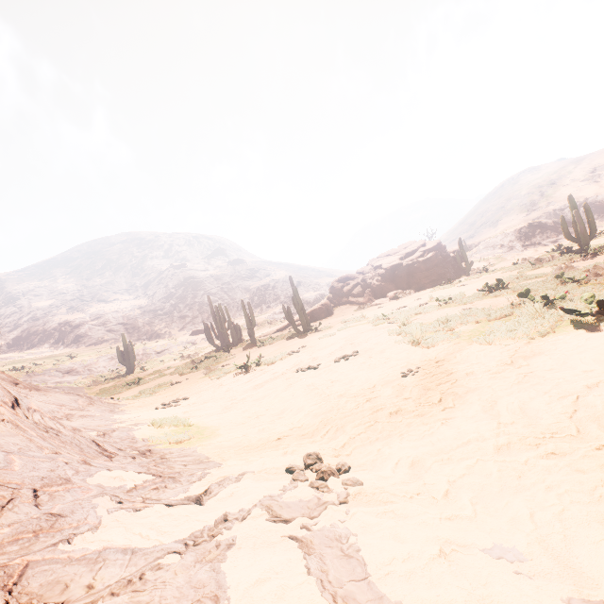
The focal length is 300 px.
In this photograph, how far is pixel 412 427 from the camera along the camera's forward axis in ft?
10.6

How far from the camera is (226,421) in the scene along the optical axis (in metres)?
5.36

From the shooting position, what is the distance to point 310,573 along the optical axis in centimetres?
117

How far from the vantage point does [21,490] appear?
60.7 inches

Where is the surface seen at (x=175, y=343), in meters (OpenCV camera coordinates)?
(-17.64, 5.71, 41.97)

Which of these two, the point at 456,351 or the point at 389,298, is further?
the point at 389,298

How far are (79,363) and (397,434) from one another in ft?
132

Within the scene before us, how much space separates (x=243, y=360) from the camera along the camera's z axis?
14805 millimetres

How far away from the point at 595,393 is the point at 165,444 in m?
5.00

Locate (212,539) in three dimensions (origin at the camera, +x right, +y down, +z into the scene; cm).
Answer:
(-41, 110, 140)

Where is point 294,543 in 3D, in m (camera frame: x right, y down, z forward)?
(-0.03, 1.12, 1.40)

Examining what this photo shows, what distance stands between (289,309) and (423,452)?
1722cm

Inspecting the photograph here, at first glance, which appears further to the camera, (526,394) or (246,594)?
(526,394)

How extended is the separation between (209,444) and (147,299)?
74.3 meters

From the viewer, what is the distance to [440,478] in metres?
2.11

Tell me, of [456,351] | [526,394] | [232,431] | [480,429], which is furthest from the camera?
[456,351]

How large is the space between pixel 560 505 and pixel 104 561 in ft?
7.37

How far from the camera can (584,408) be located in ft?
8.89

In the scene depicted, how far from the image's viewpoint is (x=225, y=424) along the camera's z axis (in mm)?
5223

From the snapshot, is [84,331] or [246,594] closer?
[246,594]

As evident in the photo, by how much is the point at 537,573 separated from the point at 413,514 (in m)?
0.56

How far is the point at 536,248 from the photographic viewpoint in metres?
31.1

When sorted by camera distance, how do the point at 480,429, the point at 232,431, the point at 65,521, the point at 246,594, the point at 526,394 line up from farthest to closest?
the point at 232,431 → the point at 526,394 → the point at 480,429 → the point at 65,521 → the point at 246,594
